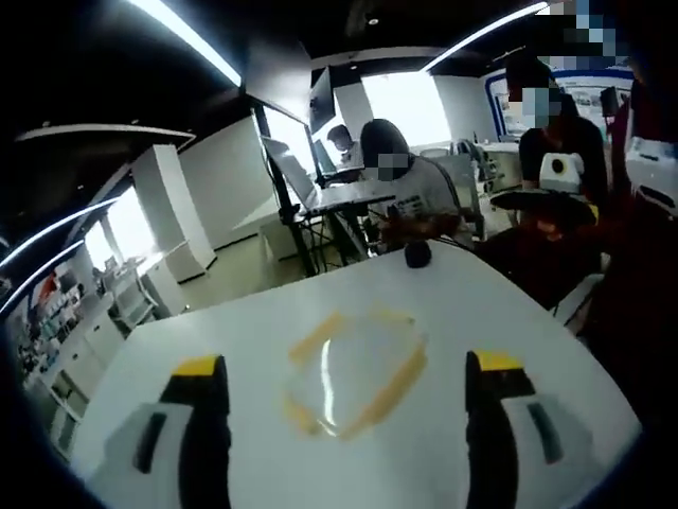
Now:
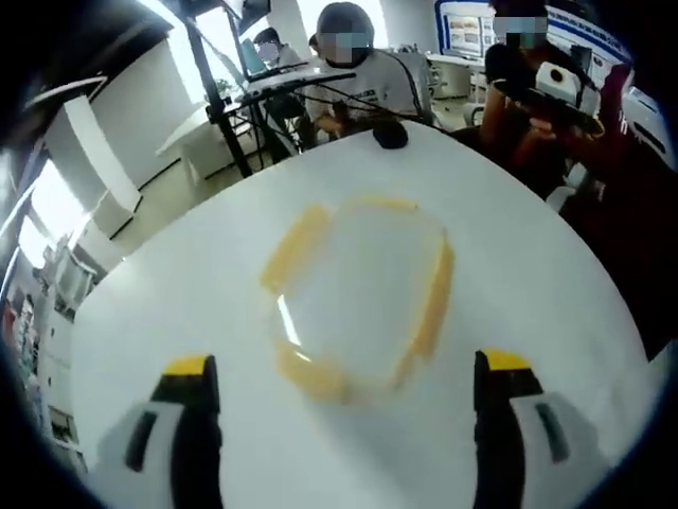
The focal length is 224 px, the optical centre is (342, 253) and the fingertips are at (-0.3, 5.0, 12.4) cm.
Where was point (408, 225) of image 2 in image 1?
[399, 335]
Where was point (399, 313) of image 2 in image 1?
[367, 392]
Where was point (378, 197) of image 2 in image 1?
[387, 312]
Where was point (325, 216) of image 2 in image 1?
[343, 322]
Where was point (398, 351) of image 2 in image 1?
[354, 416]
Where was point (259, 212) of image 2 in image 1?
[301, 311]
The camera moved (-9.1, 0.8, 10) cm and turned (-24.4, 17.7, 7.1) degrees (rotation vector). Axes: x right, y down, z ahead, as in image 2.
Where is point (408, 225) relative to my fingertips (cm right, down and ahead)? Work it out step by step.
In image 1: (399, 335)
Lens distortion: small
Without the rotation = (399, 335) rotated by (24.4, -17.7, -7.1) degrees = (330, 232)
Shift in x = 330 - 408 = -78 px
Pixels from centre = 330 - 342 = -12 px
Depth = (focal length · move right - pixels from centre · move ahead) / shift = (224 · (-9.1) - (-12) · 10) / (-78) = (-2038.4 - (-120)) / (-78) = -1918.4 / (-78) = 24.6 cm
Right of the camera ≈ 7.5 cm
Down from the camera ≈ -3.2 cm
Offset = (right, down, depth) - fingertips = (7.5, -3.2, 24.6) - (-0.3, 5.0, 12.4) = (7.8, -8.2, 12.2) cm
Between the fingers? no
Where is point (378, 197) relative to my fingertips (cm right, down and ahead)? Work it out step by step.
In image 1: (387, 312)
Lens distortion: small
Without the rotation = (387, 312) rotated by (24.4, -17.7, -7.1) degrees = (317, 213)
Shift in x = 317 - 378 = -61 px
Pixels from centre = 317 - 342 = -25 px
Depth = (focal length · move right - pixels from centre · move ahead) / shift = (224 · (-9.1) - (-25) · 10) / (-61) = (-2038.4 - (-250)) / (-61) = -1788.4 / (-61) = 29.3 cm
Right of the camera ≈ 4.9 cm
Down from the camera ≈ -7.5 cm
Offset = (right, down, depth) - fingertips = (4.9, -7.5, 29.3) - (-0.3, 5.0, 12.4) = (5.2, -12.5, 16.9) cm
Between the fingers? no
